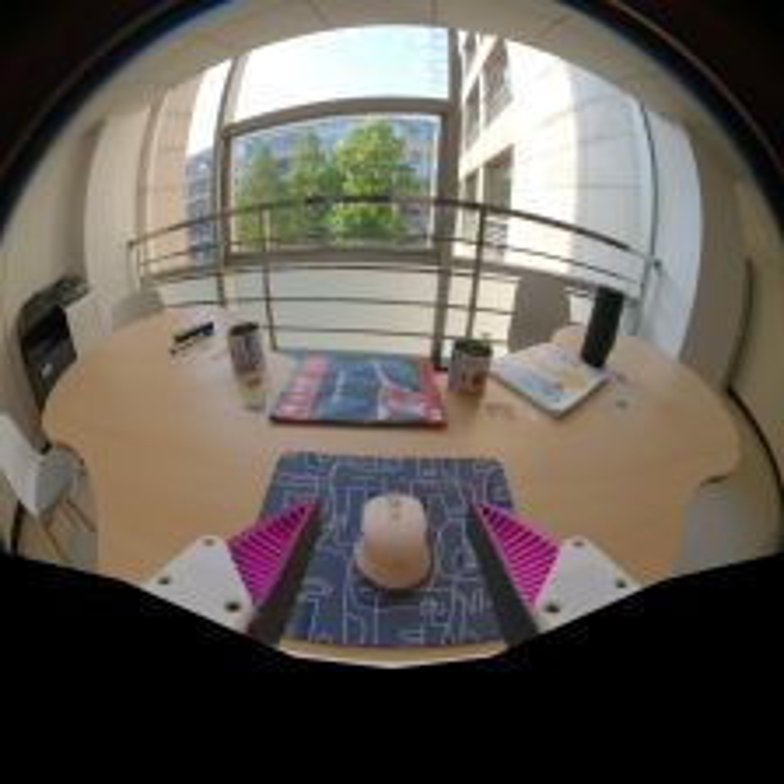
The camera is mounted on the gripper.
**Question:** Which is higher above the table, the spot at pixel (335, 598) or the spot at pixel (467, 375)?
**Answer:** the spot at pixel (467, 375)

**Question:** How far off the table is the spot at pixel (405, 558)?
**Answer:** approx. 1.4 inches

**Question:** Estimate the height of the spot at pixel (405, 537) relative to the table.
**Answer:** approx. 1.7 inches

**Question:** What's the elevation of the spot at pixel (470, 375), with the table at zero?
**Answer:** approx. 1.9 inches

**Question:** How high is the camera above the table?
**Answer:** approx. 11.9 inches

